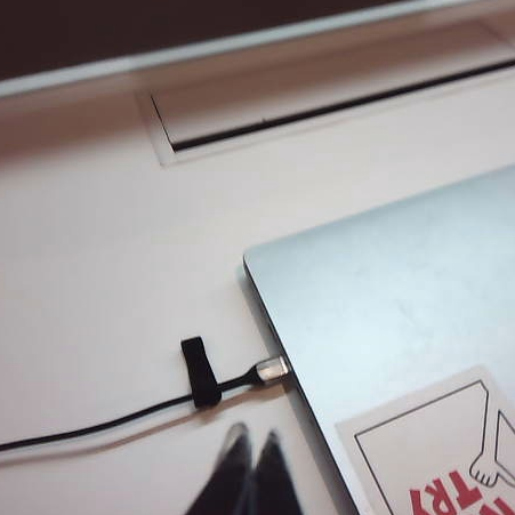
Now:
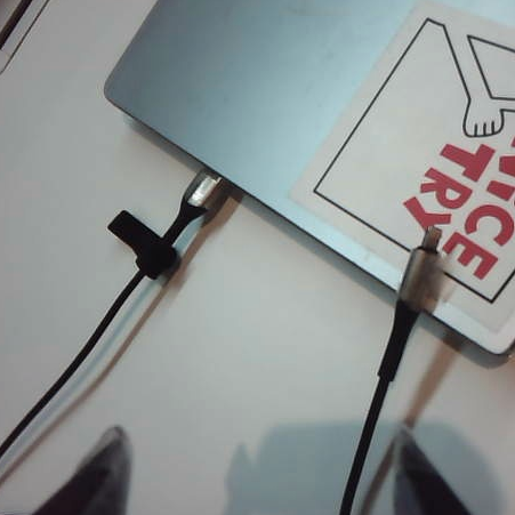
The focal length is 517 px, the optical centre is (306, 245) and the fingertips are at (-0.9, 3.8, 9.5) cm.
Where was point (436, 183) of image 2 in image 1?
[437, 492]
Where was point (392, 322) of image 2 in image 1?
out of view
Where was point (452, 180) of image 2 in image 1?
[448, 498]
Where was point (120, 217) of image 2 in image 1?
[194, 340]
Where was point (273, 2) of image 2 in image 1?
[389, 290]
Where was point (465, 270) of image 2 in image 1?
out of view
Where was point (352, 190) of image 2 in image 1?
[380, 454]
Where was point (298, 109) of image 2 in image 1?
[371, 371]
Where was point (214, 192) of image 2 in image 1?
[279, 377]
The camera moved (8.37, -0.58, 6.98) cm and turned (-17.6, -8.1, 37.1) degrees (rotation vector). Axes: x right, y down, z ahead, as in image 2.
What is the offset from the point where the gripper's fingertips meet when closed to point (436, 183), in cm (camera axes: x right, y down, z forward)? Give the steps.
In image 1: (437, 492)
Lens distortion: small
With the camera's turn undone = (437, 492) rotated by (17.6, 8.1, -37.1) degrees = (578, 189)
Parallax in x = 578 - 436 = 142 px
Pixels from centre = 578 - 306 = 272 px
Depth = (focal length * move right - pixels from centre * move ahead) / parallax = (517 * 8.37 - 272 * 6.98) / 142 = (4327.29 - 1898.56) / 142 = 2428.73 / 142 = 17.1 cm
Right of the camera = (x - centre x) * depth / focal length = (436 - 306) * 17.1 / 517 = 4.3 cm
Down from the camera = (y - centre y) * depth / focal length = (183 - 245) * 17.1 / 517 = -2.1 cm
Offset = (right, down, depth) - fingertips = (4.3, -2.1, 17.1) - (-0.9, 3.8, 9.5) = (5.2, -5.9, 7.6) cm
Between the fingers? no
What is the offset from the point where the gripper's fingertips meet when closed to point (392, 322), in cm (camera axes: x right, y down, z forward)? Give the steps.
In image 1: out of view, so can't triangulate
Depth ~ 19.1 cm
Right of the camera = (x - centre x) * depth / focal length = (392 - 306) * 19.1 / 517 = 3.2 cm
Down from the camera = (y - centre y) * depth / focal length = (322 - 245) * 19.1 / 517 = 2.8 cm
Offset = (right, down, depth) - fingertips = (3.2, 2.8, 19.1) - (-0.9, 3.8, 9.5) = (4.1, -1.0, 9.6) cm
Between the fingers? no
